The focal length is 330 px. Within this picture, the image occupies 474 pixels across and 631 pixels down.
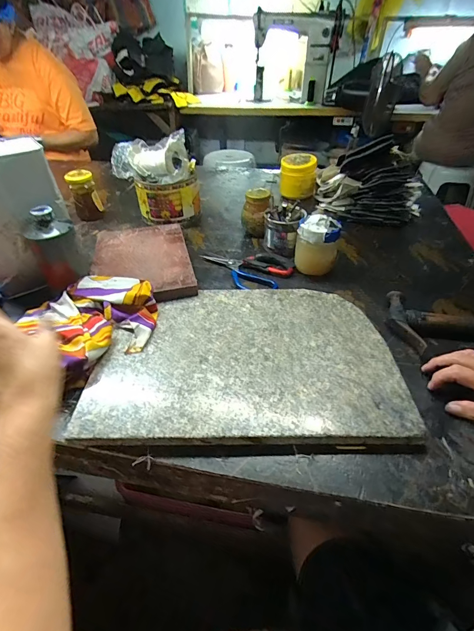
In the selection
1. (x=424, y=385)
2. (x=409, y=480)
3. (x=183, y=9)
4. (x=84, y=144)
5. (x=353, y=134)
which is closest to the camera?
(x=409, y=480)

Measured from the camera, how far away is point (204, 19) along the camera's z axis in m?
2.005

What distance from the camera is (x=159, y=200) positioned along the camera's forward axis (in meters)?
0.748

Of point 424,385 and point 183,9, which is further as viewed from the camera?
point 183,9

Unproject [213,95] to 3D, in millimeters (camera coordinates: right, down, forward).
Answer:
(-162, -1497, 2231)

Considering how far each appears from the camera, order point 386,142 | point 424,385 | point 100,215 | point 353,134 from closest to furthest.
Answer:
1. point 424,385
2. point 386,142
3. point 100,215
4. point 353,134

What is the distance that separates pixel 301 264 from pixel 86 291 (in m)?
0.376

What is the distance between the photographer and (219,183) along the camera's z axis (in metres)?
1.005

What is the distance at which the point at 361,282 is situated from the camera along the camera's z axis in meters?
0.606

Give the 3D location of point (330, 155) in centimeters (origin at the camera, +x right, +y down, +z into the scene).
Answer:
(49.7, -85.4, 174.8)

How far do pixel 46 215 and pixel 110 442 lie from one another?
0.359 m

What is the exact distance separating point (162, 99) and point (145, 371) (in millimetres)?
2112

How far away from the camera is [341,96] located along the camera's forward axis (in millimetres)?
1659

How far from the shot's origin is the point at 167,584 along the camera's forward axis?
784 millimetres

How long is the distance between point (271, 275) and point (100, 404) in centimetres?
37.0

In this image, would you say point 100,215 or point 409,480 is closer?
point 409,480

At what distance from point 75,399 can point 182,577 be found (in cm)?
65.1

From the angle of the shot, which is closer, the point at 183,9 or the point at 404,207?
the point at 404,207

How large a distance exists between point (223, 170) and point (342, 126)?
115.5 cm

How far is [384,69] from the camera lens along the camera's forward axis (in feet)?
5.333

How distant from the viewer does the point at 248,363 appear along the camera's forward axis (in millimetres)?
440

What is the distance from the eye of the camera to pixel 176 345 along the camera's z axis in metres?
0.469

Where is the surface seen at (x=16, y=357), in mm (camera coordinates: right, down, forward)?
(-205, 39, 306)
